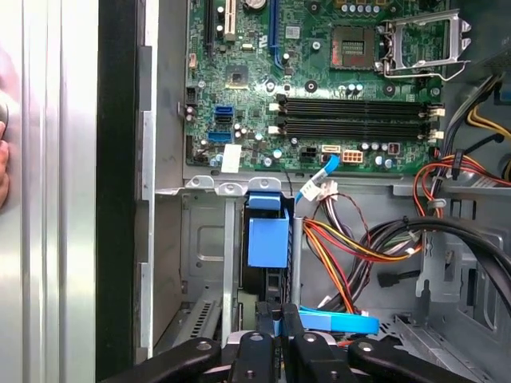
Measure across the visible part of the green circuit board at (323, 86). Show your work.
True size ≈ 24.7 cm
Endpoints: (187, 86), (441, 86)
Size in pixels = 441 - 187 = 254 px
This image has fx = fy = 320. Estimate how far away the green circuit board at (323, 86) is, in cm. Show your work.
Depth = focal length * true size / size in pixels = 320 * 24.7 / 254 = 31.1 cm
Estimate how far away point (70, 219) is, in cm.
33.4
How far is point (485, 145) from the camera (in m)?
0.31
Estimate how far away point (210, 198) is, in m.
0.33
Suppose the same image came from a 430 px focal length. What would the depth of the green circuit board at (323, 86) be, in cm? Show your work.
Depth = focal length * true size / size in pixels = 430 * 24.7 / 254 = 41.8 cm
